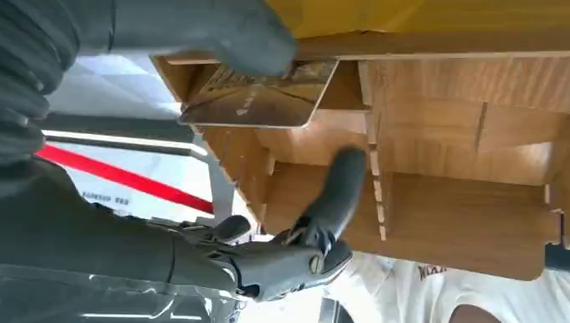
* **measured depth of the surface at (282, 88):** 14 cm
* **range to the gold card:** 14 cm
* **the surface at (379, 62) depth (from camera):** 16 cm
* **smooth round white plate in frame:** No
